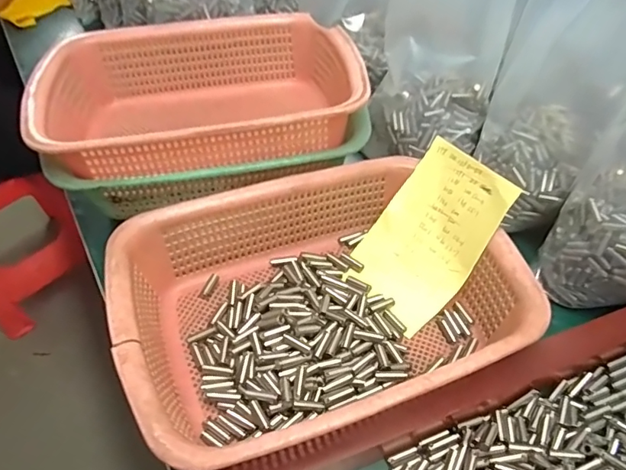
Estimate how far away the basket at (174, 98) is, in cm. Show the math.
Edge pixels: (20, 116), (368, 75)
True span ≈ 34.9 cm
Apparent span = √((368 - 20)² + (116 - 75)²) = 350 px
Focal length ≈ 480 px
Distance = focal length · true span / apparent span = 480 · 34.9 / 350 = 47.9 cm
